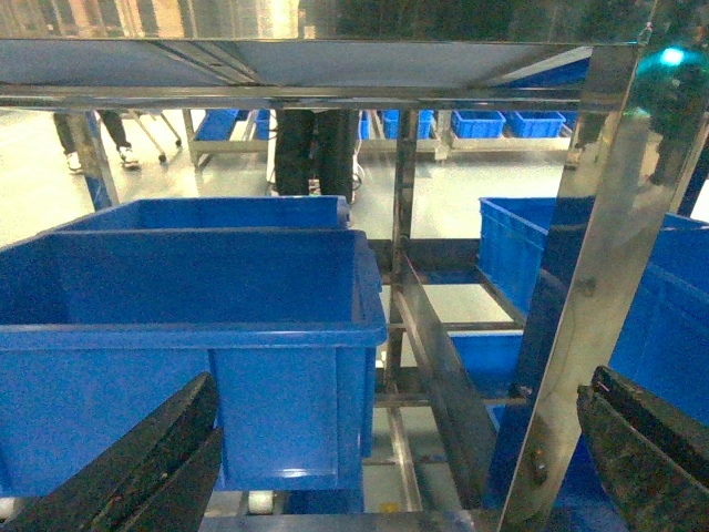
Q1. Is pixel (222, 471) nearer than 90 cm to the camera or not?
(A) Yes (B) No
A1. (A)

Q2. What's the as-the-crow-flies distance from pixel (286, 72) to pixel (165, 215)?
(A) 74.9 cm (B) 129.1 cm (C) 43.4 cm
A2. (A)

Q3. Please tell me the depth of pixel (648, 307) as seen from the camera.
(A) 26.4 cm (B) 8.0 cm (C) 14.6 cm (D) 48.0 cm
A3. (D)

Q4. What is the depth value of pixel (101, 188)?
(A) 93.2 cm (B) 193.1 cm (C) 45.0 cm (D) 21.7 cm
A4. (A)

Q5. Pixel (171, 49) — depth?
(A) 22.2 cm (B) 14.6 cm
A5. (A)

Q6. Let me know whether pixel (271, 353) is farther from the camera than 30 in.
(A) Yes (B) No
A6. (B)

